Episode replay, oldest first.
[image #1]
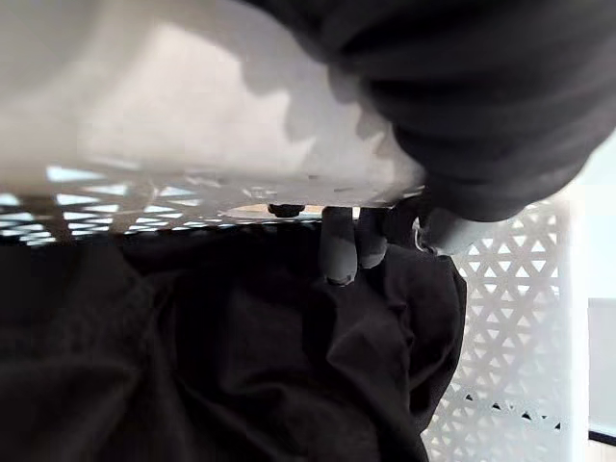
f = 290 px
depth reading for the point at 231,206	10 cm.
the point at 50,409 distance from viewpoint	8 cm.
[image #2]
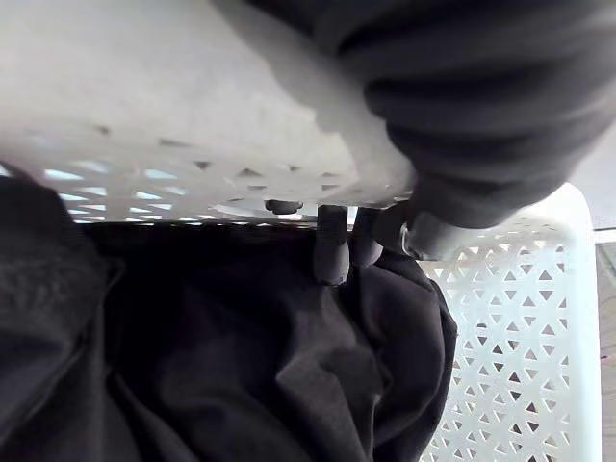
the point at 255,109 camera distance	5 cm.
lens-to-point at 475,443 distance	19 cm.
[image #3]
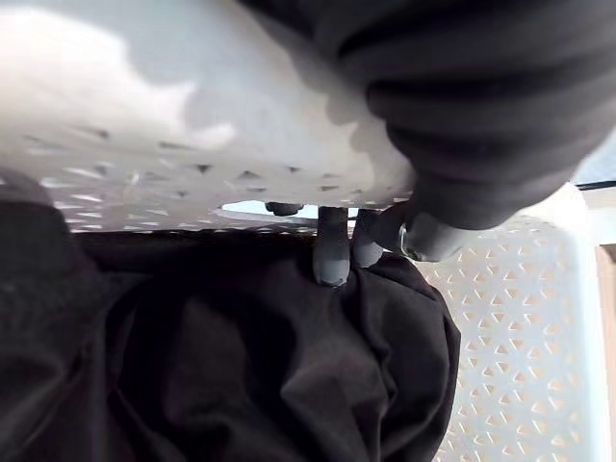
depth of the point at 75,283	7 cm.
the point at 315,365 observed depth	11 cm.
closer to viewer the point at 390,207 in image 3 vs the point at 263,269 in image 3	The point at 390,207 in image 3.
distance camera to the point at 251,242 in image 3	14 cm.
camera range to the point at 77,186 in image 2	7 cm.
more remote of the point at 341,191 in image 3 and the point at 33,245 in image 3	The point at 341,191 in image 3.
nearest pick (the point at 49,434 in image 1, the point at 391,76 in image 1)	The point at 391,76 in image 1.
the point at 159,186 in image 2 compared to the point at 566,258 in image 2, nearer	The point at 159,186 in image 2.
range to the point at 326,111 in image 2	6 cm.
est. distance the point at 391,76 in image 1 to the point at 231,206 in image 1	7 cm.
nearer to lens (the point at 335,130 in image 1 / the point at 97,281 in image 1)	The point at 335,130 in image 1.
